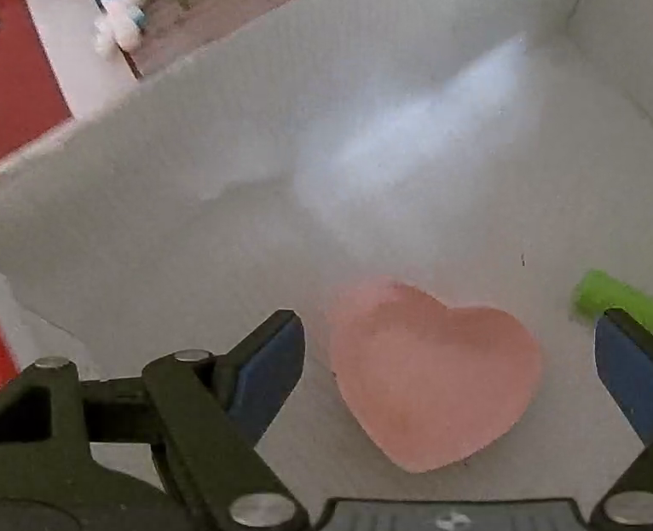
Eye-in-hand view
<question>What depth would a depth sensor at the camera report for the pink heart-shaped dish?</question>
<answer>22.3 cm.</answer>
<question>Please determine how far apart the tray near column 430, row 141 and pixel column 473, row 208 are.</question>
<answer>3.6 cm.</answer>
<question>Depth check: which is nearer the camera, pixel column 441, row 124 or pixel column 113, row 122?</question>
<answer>Pixel column 113, row 122.</answer>
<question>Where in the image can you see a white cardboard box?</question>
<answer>column 373, row 79</answer>
